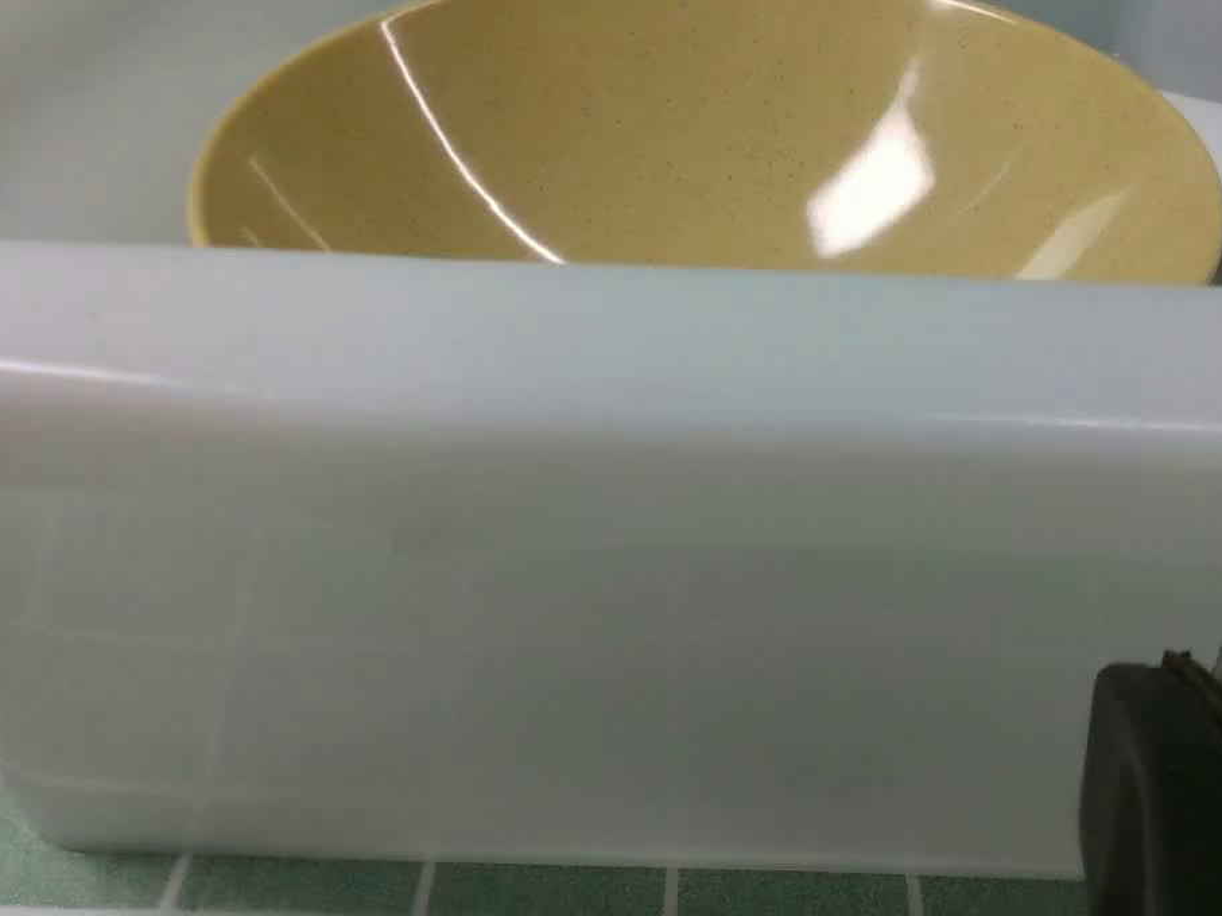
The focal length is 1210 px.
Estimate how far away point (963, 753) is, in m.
0.200
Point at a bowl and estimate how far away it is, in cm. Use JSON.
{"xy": [740, 116], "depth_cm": 35.4}
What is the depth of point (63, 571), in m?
0.163
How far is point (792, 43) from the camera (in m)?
0.355
